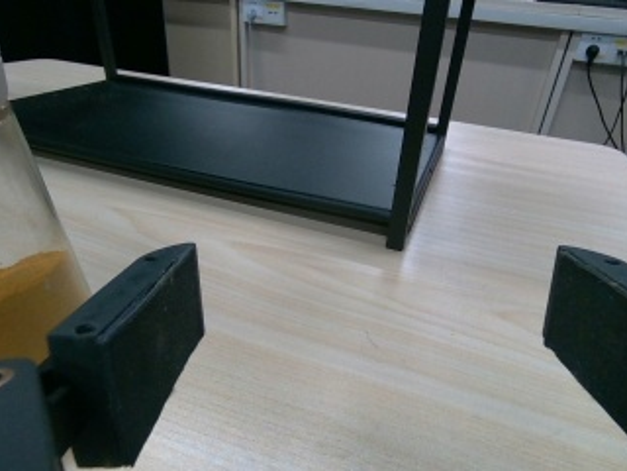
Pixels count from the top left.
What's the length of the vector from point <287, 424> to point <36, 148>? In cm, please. About 35.9 cm apart.
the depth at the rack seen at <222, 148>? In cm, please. I'd estimate 39.8 cm.
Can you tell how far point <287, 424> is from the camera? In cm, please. It's roughly 17.0 cm from the lens.
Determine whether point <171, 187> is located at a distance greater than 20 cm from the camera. yes
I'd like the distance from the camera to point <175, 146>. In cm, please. Estimated at 39.6 cm.
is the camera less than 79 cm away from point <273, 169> yes
